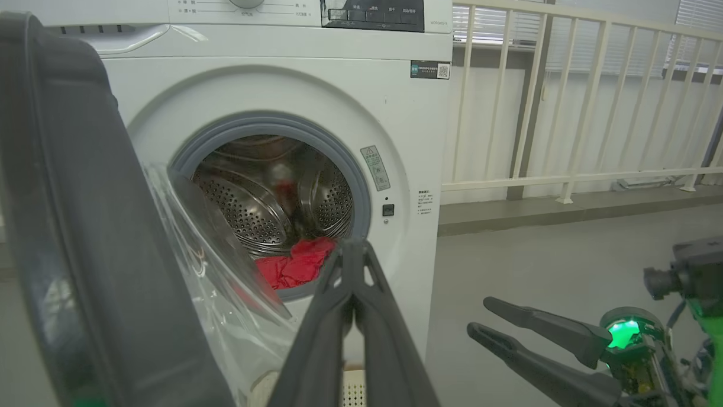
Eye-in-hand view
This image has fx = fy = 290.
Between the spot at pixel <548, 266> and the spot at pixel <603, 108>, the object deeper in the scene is the spot at pixel <603, 108>.
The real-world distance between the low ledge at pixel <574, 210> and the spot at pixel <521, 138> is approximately 0.51 meters.
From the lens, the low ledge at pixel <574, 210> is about 1.61 meters away.
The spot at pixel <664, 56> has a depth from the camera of 1.54 meters.
